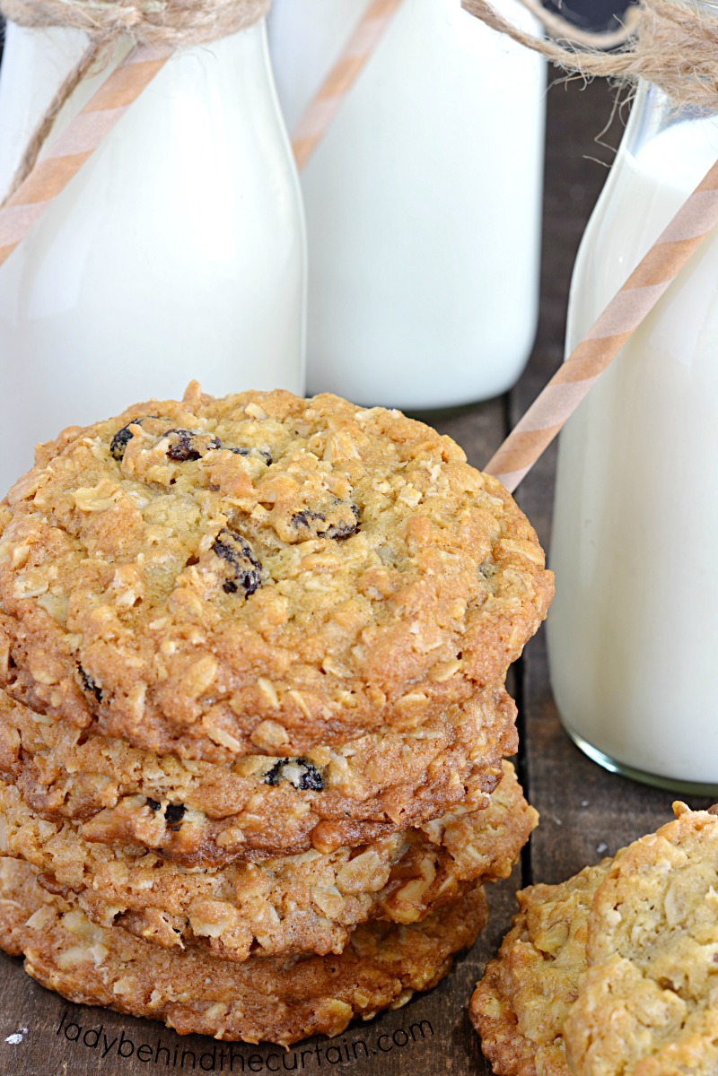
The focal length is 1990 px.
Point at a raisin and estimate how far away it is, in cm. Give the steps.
Pixel: (238, 561)
Edge pixels: (223, 527), (252, 593)
Size in pixels = √((252 − 223)² + (593 − 527)²) = 72 px
Physical size ≈ 1.2 cm
Depth = focal length × physical size / size in pixels = 1990 × 1.2 / 72 = 33.2 cm
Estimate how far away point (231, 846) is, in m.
0.338
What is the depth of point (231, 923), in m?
0.344
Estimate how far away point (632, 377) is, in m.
0.405
